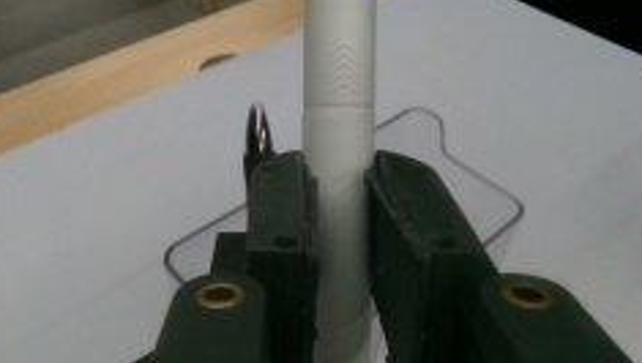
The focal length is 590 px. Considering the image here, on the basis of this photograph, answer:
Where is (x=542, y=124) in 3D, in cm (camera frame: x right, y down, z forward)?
(15.1, -4.0, 41.8)

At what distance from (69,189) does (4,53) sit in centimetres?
139.2

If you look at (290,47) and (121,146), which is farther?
(290,47)

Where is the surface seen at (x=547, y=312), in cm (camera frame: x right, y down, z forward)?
(2.5, 1.5, 6.9)

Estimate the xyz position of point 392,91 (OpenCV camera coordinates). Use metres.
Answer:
(0.051, -0.066, 0.435)

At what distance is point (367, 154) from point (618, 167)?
345 mm

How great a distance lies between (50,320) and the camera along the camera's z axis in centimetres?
28.1

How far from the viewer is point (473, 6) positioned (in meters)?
0.536

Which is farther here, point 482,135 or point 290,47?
point 290,47

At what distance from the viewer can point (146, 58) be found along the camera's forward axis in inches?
18.90

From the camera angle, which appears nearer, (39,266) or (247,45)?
(39,266)

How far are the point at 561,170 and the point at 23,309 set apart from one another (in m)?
0.323

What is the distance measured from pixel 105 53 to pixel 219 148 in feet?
4.269

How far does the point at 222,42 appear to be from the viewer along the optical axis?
1.658ft

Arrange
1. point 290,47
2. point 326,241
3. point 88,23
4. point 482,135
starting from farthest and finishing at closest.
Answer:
1. point 88,23
2. point 290,47
3. point 482,135
4. point 326,241

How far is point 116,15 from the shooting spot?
1.670 meters

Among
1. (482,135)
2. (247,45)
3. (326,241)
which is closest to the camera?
(326,241)

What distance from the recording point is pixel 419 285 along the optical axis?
0.075 m

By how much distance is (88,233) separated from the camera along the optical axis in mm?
321

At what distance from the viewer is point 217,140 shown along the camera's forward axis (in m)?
0.383

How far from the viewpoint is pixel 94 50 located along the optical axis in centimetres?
153.4

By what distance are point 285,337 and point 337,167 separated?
0.029 metres
